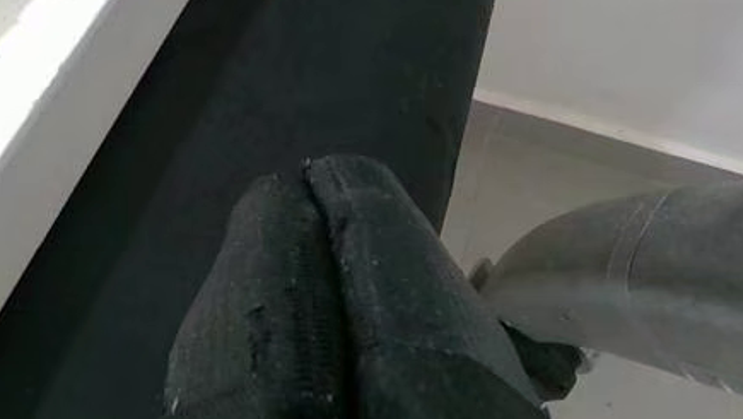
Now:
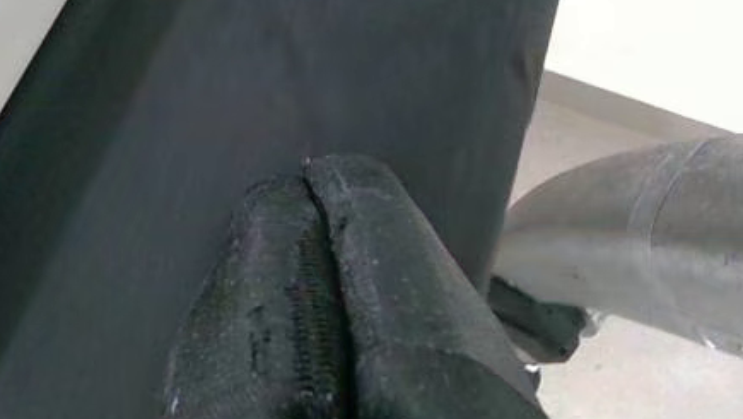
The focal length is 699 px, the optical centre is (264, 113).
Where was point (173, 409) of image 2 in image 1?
on the gripper
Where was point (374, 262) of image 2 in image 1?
on the gripper
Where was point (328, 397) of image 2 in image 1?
on the gripper
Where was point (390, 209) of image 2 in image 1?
on the gripper
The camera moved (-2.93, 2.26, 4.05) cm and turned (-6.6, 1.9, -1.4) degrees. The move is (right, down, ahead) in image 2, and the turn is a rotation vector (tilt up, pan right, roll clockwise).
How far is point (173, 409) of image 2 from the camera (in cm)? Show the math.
In image 1: it moves with the camera, so can't triangulate
Estimated depth ~ 5.8 cm
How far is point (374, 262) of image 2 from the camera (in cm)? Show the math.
In image 1: it moves with the camera, so can't triangulate
Estimated depth ~ 6.6 cm
